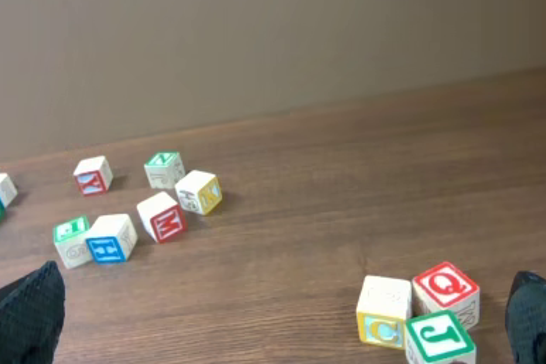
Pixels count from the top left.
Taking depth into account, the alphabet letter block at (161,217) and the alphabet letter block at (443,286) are 24.5cm apart.
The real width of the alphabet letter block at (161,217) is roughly 3.4cm.
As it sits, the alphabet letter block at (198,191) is 3.0cm tall.
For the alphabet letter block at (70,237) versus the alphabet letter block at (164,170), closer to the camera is the alphabet letter block at (70,237).
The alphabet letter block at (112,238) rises 3.0cm from the tabletop.
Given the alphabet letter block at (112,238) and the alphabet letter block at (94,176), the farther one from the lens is the alphabet letter block at (94,176).
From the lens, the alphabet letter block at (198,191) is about 43.5cm away.
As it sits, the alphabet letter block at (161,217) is 3.0cm tall.
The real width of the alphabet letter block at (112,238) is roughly 4.2cm.
